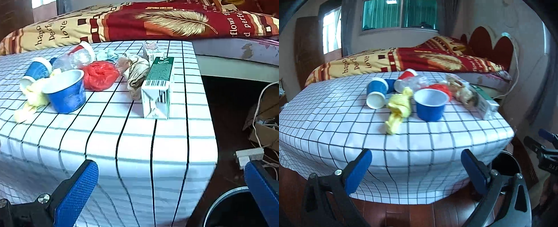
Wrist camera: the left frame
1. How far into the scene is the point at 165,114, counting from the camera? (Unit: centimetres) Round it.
25 centimetres
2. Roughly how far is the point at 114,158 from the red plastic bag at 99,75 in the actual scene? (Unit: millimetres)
177 millimetres
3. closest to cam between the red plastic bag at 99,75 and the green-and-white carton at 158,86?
the green-and-white carton
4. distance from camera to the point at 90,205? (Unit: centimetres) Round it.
36 centimetres
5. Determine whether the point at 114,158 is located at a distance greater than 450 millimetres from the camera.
no
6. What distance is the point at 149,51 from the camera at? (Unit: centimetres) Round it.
37 centimetres
